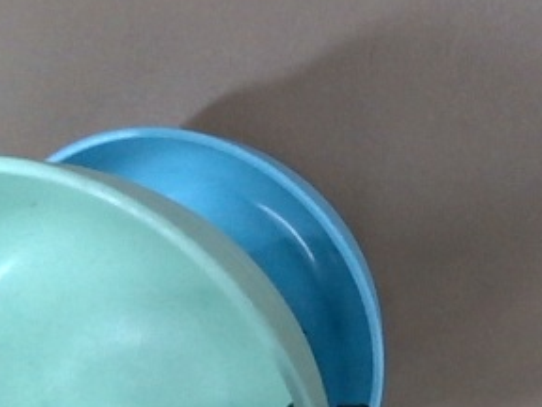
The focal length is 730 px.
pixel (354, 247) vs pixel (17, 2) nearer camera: Pixel (354, 247)
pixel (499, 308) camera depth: 24.1 cm
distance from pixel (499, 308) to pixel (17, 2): 20.0 cm
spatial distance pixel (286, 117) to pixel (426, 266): 6.9 cm
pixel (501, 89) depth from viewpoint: 22.7 cm
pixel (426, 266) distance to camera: 24.5 cm
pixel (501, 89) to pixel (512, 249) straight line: 5.4 cm
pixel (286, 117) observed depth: 24.9 cm
